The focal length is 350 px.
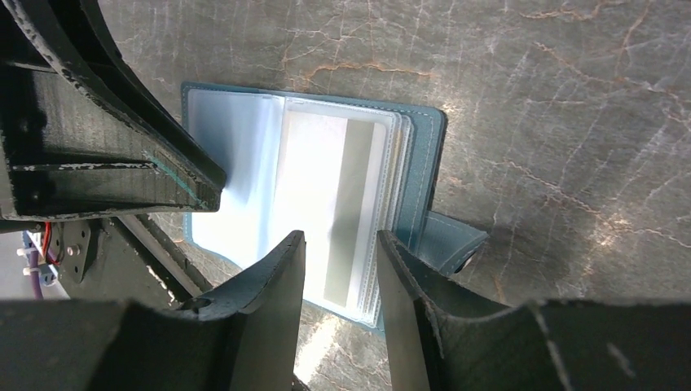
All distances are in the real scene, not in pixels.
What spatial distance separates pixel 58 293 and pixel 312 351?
1.076ft

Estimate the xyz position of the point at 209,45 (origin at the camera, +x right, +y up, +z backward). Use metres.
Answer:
(-0.080, 0.090, -0.208)

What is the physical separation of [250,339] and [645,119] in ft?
0.425

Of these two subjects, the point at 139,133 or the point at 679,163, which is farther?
the point at 139,133

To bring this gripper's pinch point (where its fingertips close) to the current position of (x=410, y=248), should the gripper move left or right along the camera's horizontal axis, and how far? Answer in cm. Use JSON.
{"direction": "right", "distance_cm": 3.0}

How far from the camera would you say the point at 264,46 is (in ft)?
0.610

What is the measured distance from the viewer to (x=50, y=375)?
0.029 m

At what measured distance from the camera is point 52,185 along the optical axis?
0.152 meters

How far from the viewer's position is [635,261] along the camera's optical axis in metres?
0.113

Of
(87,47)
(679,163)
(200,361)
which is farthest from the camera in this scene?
(87,47)

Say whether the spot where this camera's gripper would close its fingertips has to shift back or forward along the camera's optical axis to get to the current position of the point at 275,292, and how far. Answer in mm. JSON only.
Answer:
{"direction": "back", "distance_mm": 66}

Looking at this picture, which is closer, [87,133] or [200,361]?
[200,361]

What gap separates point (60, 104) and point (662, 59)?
212mm

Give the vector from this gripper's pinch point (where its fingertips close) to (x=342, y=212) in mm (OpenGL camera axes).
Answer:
(1, 10, -16)

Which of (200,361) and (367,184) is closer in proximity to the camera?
(200,361)

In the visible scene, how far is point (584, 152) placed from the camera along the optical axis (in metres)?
0.118

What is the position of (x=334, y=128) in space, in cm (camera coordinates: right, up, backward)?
(-0.4, 3.2, -16.3)

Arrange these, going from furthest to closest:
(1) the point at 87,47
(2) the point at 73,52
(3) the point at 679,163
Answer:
(1) the point at 87,47 > (2) the point at 73,52 > (3) the point at 679,163

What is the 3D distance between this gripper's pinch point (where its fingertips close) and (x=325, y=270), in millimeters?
32

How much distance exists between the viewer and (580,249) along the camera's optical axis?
0.121 m

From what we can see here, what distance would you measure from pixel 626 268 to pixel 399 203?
0.081 metres

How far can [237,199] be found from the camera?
20.0 cm

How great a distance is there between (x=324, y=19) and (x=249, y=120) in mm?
63

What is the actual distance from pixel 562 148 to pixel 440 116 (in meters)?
0.044

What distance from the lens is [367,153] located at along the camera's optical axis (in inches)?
6.17

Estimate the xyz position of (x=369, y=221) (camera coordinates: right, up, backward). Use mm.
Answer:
(12, -11, -160)

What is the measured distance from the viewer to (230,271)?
220 mm
